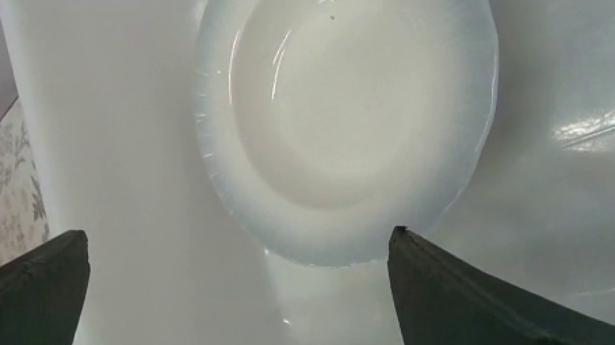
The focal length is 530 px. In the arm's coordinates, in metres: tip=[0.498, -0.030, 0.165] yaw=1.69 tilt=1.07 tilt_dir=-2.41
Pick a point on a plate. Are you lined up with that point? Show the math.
Plate: at (346, 73)
Where the gripper would land if lowered vertically: (448, 203)
Offset right in the image ≈ -0.067 m
Offset up in the image ≈ 0.064 m
Image right, in the arm's axes = (cos(yaw), sin(yaw)) = (cos(1.69), sin(1.69)) = (-0.119, 0.993)
Image up, in the arm's axes = (-sin(yaw), cos(yaw)) = (-0.993, -0.119)
Move = offset right · image right + offset up · image up = -0.067 · (-0.119, 0.993) + 0.064 · (-0.993, -0.119) = (-0.056, -0.074) m
Goal = tip + move = (0.498, -0.030) + (-0.056, -0.074) = (0.442, -0.104) m
Length of the move = √((-0.056)² + (-0.074)²) = 0.093 m
Lined up (within 0.02 m)? 0.093 ≥ 0.02, so no
